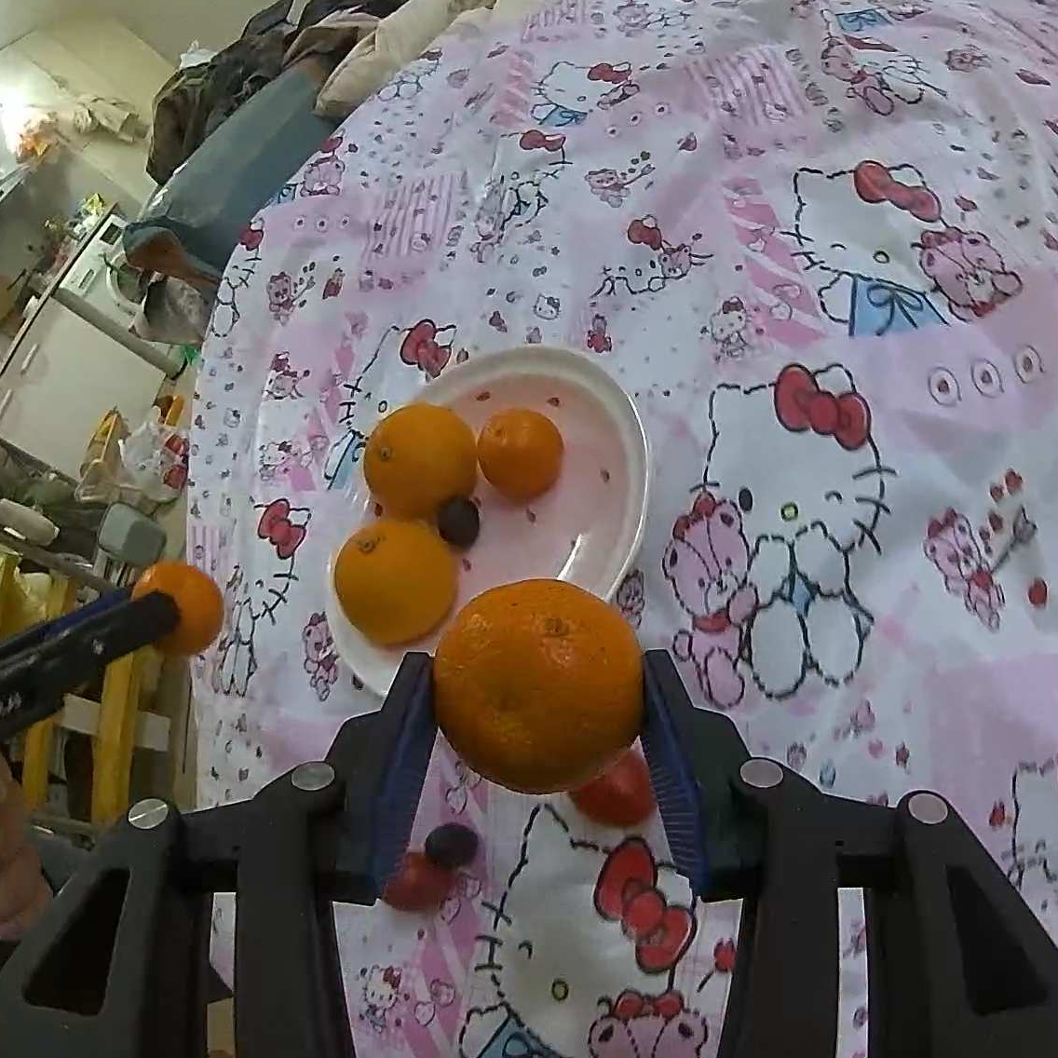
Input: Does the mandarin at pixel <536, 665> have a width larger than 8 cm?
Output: No
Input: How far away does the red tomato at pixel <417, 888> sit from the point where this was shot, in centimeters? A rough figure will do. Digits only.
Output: 21
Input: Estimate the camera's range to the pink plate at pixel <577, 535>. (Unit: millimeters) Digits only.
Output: 272
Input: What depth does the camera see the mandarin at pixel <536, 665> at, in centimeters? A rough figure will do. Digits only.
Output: 10
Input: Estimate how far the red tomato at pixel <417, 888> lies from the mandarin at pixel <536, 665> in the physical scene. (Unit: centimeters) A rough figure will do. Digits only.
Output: 18
